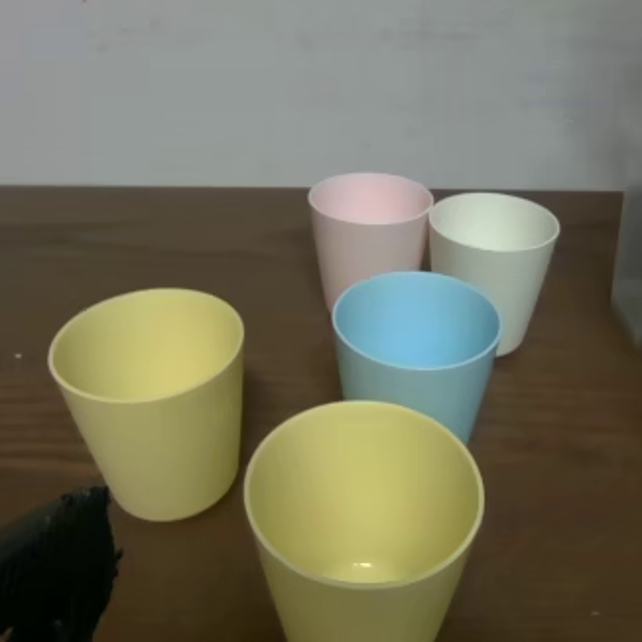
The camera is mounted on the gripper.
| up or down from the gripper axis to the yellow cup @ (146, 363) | down |
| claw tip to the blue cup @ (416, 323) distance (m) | 0.228 |
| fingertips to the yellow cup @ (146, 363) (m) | 0.231 |
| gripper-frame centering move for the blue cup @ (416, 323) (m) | 0.005 right, 0.085 down |
